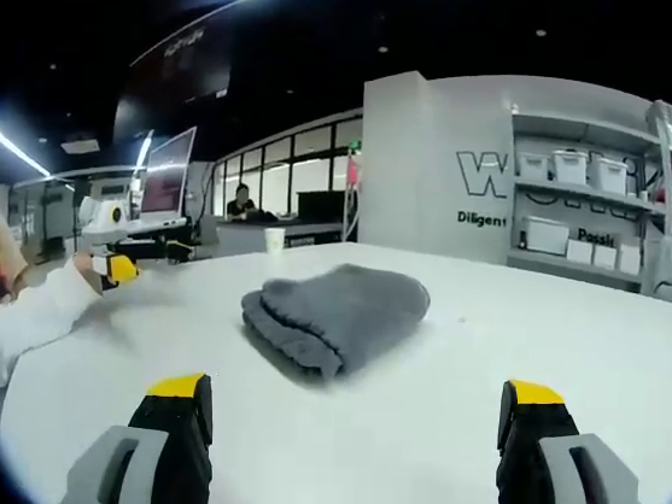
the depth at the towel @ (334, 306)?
10.7 inches.
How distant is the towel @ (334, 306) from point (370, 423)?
5.3 inches.
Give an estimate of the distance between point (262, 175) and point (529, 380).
223.4 inches.
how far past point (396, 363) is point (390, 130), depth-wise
94.5 inches.
